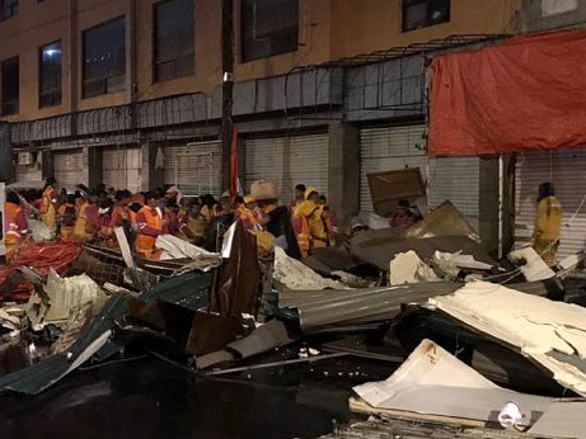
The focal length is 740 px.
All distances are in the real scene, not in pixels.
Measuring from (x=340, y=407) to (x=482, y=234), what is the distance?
23.0ft

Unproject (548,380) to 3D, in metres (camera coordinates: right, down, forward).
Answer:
(1.98, 1.24, 5.70)

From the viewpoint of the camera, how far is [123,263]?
9.14 meters

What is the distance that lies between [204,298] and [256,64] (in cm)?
1094

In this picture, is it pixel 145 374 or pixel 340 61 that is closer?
pixel 145 374

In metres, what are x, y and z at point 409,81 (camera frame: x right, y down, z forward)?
(2.06, -2.42, 13.16)

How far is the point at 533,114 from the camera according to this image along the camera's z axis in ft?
30.5

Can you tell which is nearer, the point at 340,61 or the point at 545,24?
the point at 545,24

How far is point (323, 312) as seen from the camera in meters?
7.33

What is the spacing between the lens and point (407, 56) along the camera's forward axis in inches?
519

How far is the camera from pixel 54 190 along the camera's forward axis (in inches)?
667

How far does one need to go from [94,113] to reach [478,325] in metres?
19.9

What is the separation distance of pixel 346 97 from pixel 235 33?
4726 millimetres

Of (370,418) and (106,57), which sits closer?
(370,418)

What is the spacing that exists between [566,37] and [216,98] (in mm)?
10528

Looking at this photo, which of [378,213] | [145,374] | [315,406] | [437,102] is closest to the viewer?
[315,406]

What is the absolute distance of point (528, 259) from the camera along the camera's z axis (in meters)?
8.30

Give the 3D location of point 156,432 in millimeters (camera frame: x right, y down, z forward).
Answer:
(-1003, 1572, 5437)

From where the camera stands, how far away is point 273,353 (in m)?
7.58

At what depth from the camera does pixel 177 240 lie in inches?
386

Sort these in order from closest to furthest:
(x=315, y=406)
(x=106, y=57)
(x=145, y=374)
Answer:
(x=315, y=406) → (x=145, y=374) → (x=106, y=57)

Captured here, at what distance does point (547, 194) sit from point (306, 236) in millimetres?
3646

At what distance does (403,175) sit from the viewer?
1301 centimetres
